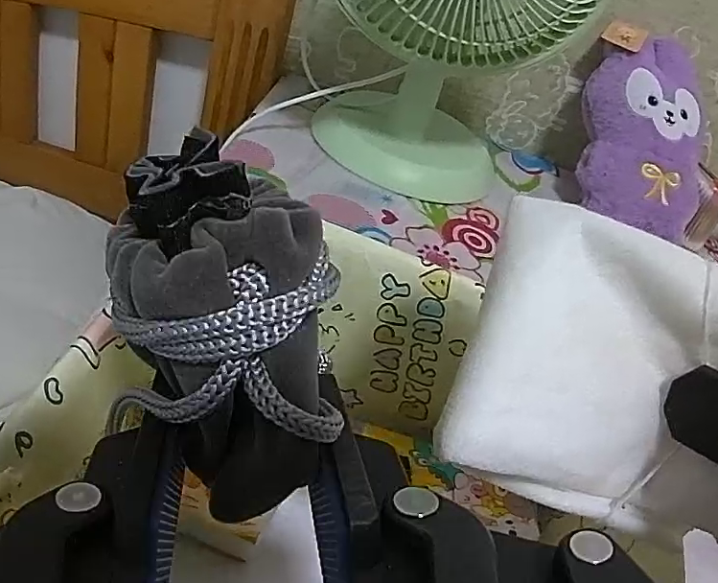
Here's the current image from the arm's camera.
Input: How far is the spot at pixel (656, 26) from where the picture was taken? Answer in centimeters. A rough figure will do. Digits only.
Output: 52
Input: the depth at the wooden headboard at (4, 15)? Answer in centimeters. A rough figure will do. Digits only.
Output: 55
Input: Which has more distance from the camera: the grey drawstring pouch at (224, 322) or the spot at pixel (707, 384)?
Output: spot at pixel (707, 384)
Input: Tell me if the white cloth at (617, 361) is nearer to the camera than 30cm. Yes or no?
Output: Yes.
